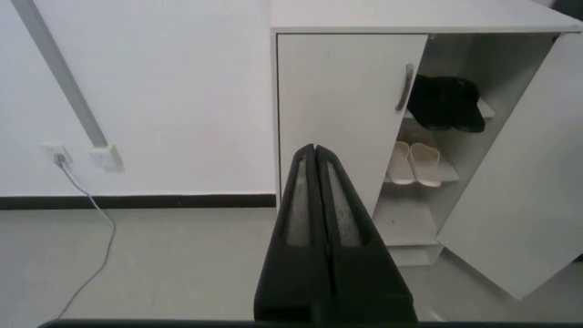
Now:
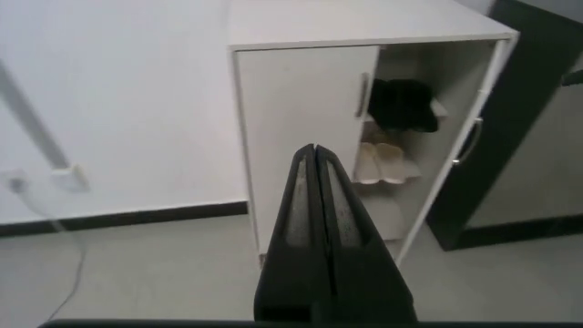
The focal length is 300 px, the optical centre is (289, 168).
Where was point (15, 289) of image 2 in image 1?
[53, 258]
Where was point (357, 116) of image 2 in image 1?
[398, 109]
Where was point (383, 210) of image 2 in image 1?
[413, 213]
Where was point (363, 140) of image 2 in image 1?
[399, 139]
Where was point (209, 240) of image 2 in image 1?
[234, 230]
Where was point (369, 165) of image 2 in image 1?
[403, 165]
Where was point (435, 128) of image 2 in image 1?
[481, 129]
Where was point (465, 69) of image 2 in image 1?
[519, 67]
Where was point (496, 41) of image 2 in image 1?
[560, 34]
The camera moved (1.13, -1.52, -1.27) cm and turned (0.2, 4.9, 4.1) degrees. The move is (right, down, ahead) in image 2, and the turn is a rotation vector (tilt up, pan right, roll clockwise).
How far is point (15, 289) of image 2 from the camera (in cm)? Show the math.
Same point in image 1: (53, 258)
Lens distortion: small
With the camera's turn undone = (53, 258) rotated by (-0.2, -4.9, -4.1) degrees = (16, 285)
Disparity in y = 285 − 289 = -4 px, too small to triangulate
Estimated depth ≈ 88.6 cm
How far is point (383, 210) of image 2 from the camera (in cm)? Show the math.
Same point in image 1: (413, 213)
Lens distortion: small
With the camera's turn undone = (413, 213) rotated by (-0.2, -4.9, -4.1) degrees = (387, 205)
Disparity in y = 205 − 210 = -5 px, too small to triangulate
Estimated depth ≈ 95.3 cm
